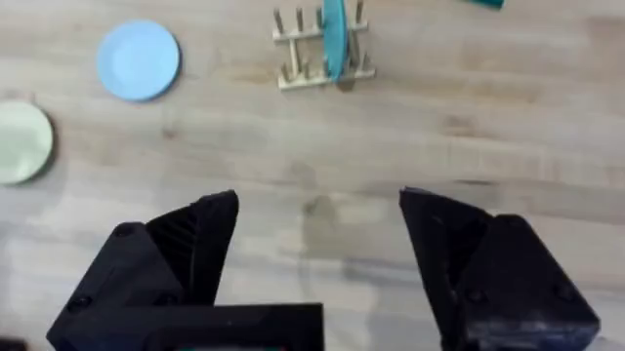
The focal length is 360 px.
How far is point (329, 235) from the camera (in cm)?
46.0
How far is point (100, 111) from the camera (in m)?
0.491
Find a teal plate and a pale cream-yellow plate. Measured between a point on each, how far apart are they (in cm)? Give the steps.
Teal plate: pixel (334, 38), depth ≈ 38.4 cm
Pale cream-yellow plate: pixel (18, 142), depth ≈ 49.1 cm
Difference across the image ≈ 44.3 cm
Depth difference = 49.1 − 38.4 = 10.7 cm
Straight-line distance = √(difference across the image² + depth difference²) = √(44.3² + 10.7²) = 45.6 cm
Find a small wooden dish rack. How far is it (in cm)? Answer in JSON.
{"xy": [311, 51], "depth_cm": 48.4}
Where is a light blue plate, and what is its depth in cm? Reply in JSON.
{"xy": [138, 60], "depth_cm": 49.0}
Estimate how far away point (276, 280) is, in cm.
45.8
